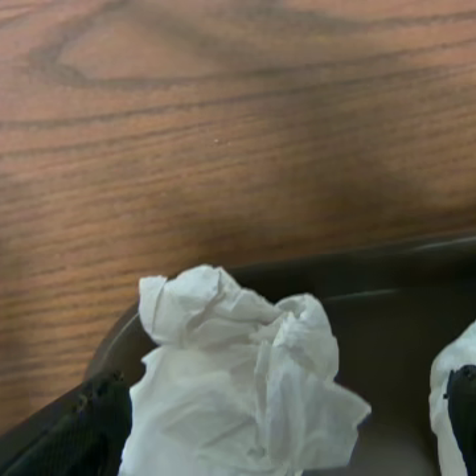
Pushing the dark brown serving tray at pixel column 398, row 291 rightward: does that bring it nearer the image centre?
no

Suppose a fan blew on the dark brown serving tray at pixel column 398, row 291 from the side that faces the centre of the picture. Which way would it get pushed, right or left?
right

